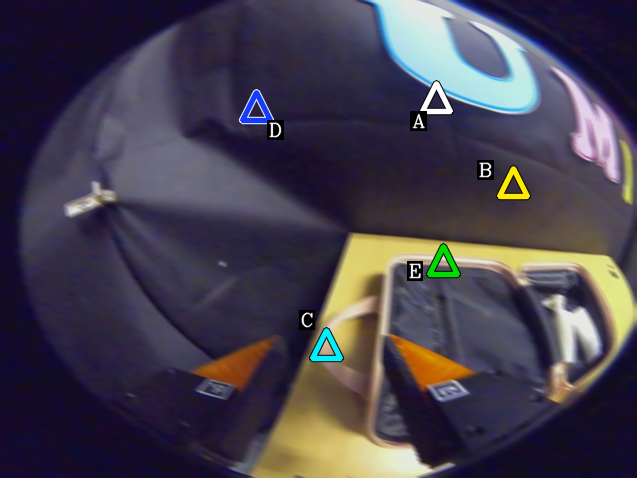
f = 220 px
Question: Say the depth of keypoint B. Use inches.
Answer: Around 10.0 inches.

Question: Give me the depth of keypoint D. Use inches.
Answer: Around 10.9 inches.

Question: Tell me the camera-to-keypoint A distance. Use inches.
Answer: Around 7.9 inches.

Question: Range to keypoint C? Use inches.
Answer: Around 9.4 inches.

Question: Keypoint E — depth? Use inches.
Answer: Around 12.2 inches.

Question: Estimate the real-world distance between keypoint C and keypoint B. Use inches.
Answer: Around 17.4 inches.

